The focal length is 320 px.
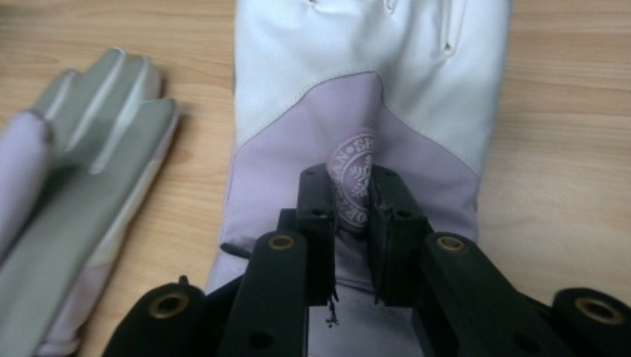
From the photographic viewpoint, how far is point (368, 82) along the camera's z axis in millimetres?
95

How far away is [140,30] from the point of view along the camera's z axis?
0.254m

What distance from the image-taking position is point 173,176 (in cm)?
19.5

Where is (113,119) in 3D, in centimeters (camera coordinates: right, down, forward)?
(-12.1, -3.5, 19.4)

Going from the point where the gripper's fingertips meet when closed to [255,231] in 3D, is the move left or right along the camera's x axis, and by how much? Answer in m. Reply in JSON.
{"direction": "left", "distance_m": 0.030}

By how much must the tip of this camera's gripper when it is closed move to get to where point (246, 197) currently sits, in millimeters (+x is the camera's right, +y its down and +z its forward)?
(-33, 0, 3)

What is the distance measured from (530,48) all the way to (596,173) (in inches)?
2.87

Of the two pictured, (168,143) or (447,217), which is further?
(168,143)

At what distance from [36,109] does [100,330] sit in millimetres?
153

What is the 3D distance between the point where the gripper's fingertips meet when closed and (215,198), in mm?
96

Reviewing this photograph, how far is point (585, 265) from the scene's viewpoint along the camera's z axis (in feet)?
0.426

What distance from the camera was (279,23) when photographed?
105mm

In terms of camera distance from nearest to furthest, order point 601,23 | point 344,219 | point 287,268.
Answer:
point 287,268 → point 344,219 → point 601,23

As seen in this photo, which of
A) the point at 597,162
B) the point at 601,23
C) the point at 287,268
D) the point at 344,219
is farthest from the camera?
the point at 601,23

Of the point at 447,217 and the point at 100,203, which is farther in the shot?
the point at 100,203

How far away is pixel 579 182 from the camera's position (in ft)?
0.463

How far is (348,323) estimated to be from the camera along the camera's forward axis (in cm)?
8.7

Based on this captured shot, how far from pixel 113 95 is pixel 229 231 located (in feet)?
0.489

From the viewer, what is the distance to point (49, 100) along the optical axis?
0.706 ft

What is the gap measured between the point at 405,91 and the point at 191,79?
0.547 ft

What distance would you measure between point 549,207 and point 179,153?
0.198 meters

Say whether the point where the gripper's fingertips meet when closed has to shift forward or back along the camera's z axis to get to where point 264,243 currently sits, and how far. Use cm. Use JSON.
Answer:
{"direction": "back", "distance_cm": 4.5}

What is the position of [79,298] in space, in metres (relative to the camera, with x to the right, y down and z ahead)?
(-0.119, 0.061, 0.163)

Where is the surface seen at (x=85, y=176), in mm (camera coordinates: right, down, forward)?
(-129, -1, 180)

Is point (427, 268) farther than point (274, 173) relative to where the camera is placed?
No

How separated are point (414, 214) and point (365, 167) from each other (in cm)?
2.4

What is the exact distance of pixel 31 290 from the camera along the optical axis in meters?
0.157
